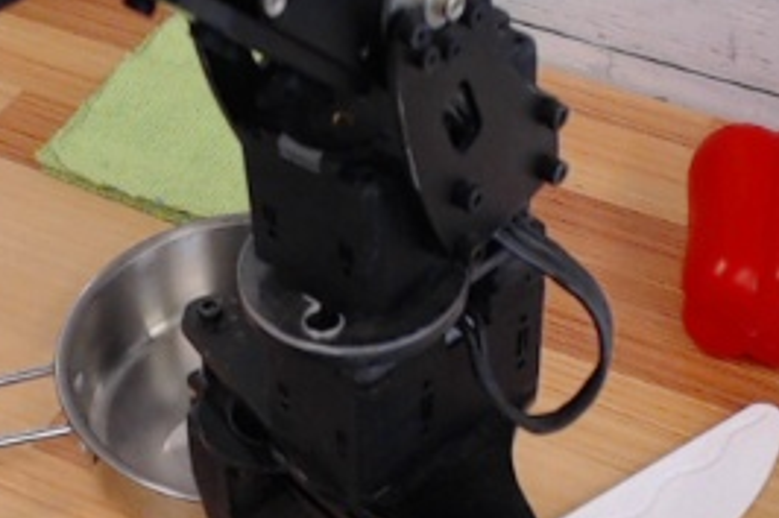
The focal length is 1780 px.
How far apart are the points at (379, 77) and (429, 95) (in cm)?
3.0
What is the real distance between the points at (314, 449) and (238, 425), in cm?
3.7
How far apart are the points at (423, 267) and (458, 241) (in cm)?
1.3
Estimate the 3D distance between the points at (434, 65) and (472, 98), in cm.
1.7
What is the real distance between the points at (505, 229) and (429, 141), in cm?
3.8
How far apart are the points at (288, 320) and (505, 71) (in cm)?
5.6
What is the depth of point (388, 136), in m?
0.276
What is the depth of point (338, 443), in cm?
31.8
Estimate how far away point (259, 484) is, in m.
0.370
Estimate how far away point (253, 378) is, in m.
0.349
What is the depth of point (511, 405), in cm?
33.9
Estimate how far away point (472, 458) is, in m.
0.332
